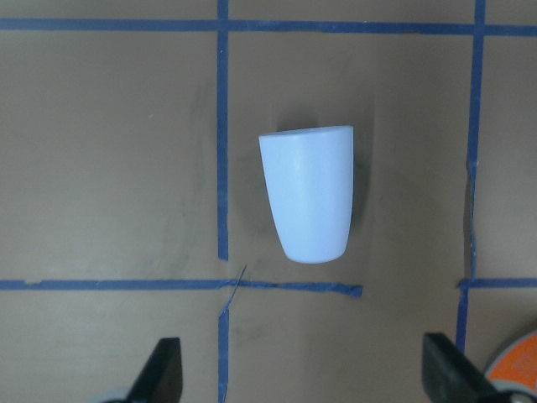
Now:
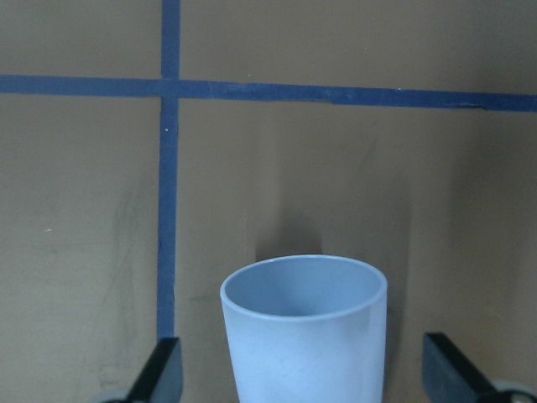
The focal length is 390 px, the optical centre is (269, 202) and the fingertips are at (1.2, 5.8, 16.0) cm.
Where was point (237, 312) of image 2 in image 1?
[270, 142]
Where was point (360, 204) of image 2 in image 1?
[341, 96]
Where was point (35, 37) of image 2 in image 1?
out of view
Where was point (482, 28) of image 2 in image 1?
out of view
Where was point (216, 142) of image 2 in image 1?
[251, 58]
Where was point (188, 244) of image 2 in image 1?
[235, 124]
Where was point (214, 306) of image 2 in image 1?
[252, 163]
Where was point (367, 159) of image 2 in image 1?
[345, 67]
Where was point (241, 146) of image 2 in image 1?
[267, 61]
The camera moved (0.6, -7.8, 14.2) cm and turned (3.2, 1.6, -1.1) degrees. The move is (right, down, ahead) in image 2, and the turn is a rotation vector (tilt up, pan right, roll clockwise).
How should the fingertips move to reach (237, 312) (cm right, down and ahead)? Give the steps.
Same point in image 1: (270, 142)
Lens distortion: small
Corrected for the turn = (270, 142) rotated by (-3.2, -1.6, 1.1) degrees = (260, 164)
Shift in y = 164 - 312 = -148 px
Pixels from centre = 164 - 202 = -38 px
Depth = (focal length * move down - pixels from centre * move ahead) / shift = (390 * (-7.8) - (-38) * 14.2) / (-148) = (-3042 - (-539.6)) / (-148) = -2502.4 / (-148) = 16.9 cm
Right of the camera = (x - centre x) * depth / focal length = (237 - 269) * 16.9 / 390 = -1.4 cm
Down from the camera = (y - centre y) * depth / focal length = (312 - 202) * 16.9 / 390 = 4.8 cm
From the fingertips = (right, down, depth) - fingertips = (-1.4, 4.8, 16.9) - (1.2, 5.8, 16.0) = (-2.6, -1.0, 0.9) cm
If I closed now, would that point be between the fingertips? maybe
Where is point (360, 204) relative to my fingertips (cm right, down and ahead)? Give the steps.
Same point in image 1: (341, 96)
Lens distortion: small
Corrected for the turn = (341, 96) rotated by (-3.2, -1.6, 1.1) degrees = (331, 121)
Shift in y = 121 - 204 = -83 px
Pixels from centre = 121 - 202 = -81 px
Depth = (focal length * move down - pixels from centre * move ahead) / shift = (390 * (-7.8) - (-81) * 14.2) / (-83) = (-3042 - (-1150.2)) / (-83) = -1891.8 / (-83) = 22.8 cm
Right of the camera = (x - centre x) * depth / focal length = (360 - 269) * 22.8 / 390 = 5.3 cm
Down from the camera = (y - centre y) * depth / focal length = (204 - 202) * 22.8 / 390 = 0.1 cm
From the fingertips = (right, down, depth) - fingertips = (5.3, 0.1, 22.8) - (1.2, 5.8, 16.0) = (4.1, -5.7, 6.8) cm
If I closed now, would that point be between the fingertips? no
